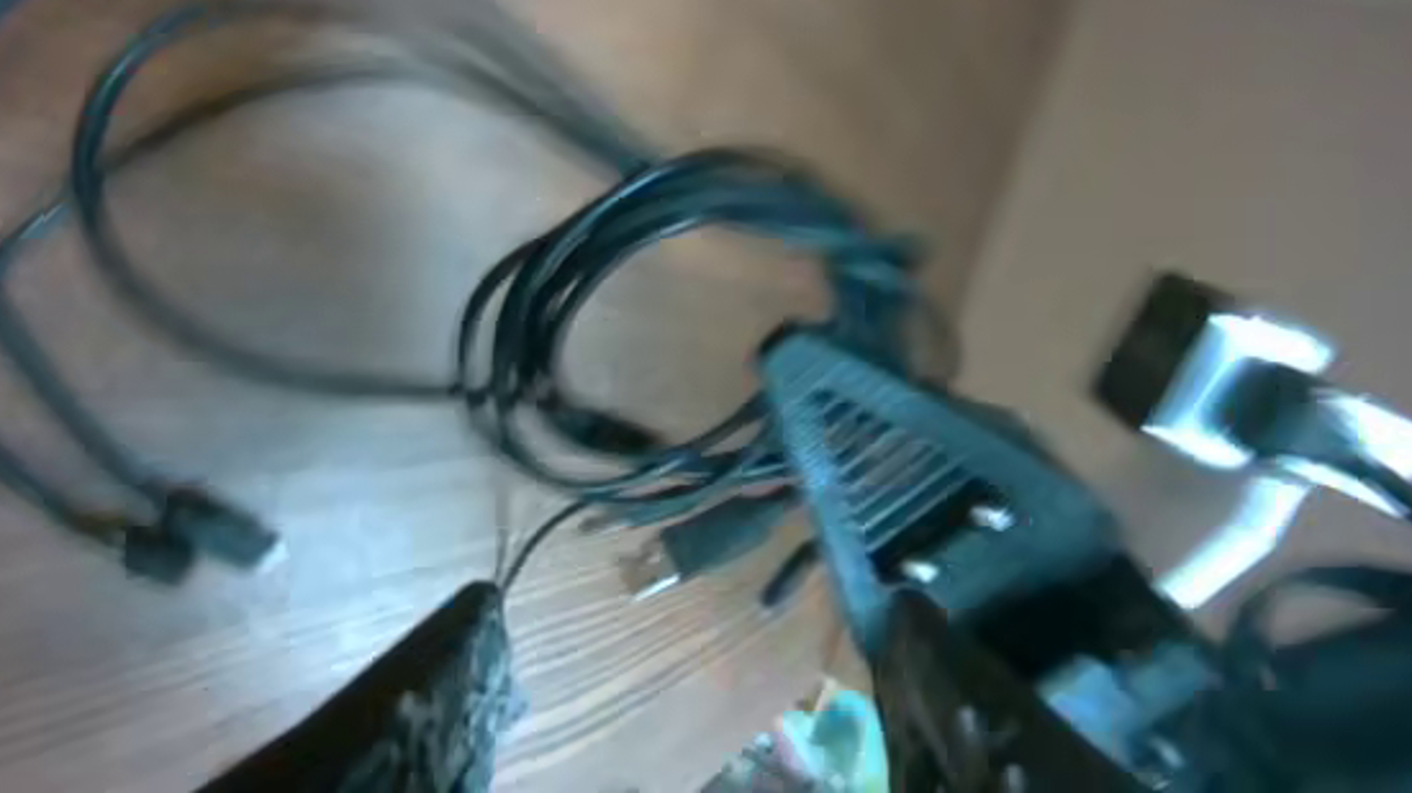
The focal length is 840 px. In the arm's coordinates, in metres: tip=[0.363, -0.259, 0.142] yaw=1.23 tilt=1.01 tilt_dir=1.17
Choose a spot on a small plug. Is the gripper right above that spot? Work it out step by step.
Small plug: pixel (206, 522)
Where the gripper would land: (54, 297)
Offset right in the picture ≈ 0.012 m
Offset up in the picture ≈ -0.070 m
Picture right, in the arm's axes = (cos(yaw), sin(yaw)) = (cos(1.23), sin(1.23)) = (0.334, 0.942)
Picture up, in the arm's axes = (-sin(yaw), cos(yaw)) = (-0.942, 0.334)
Move = offset right * picture right + offset up * picture up = 0.012 * (0.334, 0.942) + (-0.070) * (-0.942, 0.334) = (0.070, -0.012) m
Goal = tip + move = (0.363, -0.259) + (0.070, -0.012) = (0.433, -0.271) m
Distance to move = sqrt(0.070^2 + (-0.012)^2) = 0.071 m
Lined up (within 0.02 m)? 0.071 >= 0.02, so no
